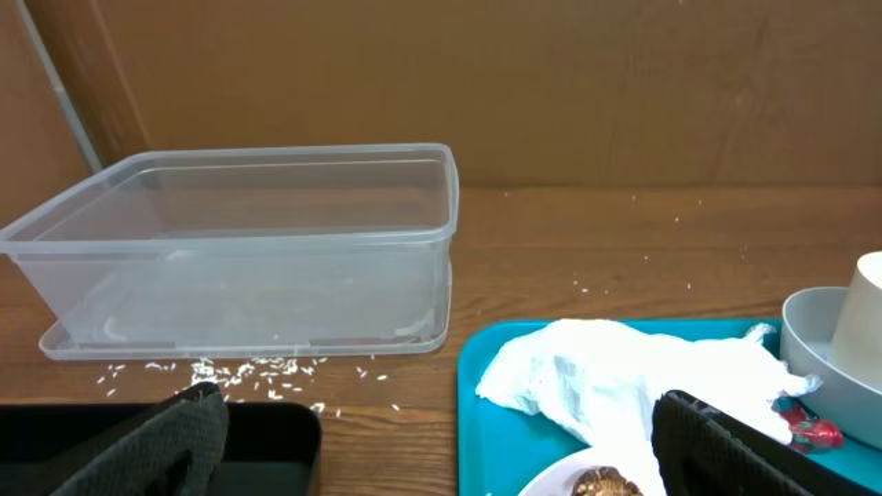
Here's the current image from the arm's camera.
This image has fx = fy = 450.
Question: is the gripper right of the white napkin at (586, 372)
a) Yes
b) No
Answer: b

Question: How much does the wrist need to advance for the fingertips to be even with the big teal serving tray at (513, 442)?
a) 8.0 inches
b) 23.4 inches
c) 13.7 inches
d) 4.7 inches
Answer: d

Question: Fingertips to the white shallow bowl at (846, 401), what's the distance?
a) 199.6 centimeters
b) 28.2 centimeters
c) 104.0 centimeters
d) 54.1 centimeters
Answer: b

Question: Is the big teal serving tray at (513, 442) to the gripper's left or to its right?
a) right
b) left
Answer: a

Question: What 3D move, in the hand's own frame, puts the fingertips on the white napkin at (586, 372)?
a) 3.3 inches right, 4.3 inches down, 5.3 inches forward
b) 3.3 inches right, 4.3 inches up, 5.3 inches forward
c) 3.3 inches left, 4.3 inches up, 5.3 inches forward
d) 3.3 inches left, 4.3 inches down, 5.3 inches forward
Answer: a

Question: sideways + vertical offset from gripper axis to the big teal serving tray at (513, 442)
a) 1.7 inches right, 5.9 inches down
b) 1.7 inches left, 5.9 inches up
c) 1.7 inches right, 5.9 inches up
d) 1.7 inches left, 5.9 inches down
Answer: a

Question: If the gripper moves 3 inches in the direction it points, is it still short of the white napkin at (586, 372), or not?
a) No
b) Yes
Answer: b

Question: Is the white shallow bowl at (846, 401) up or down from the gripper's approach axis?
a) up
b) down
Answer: b

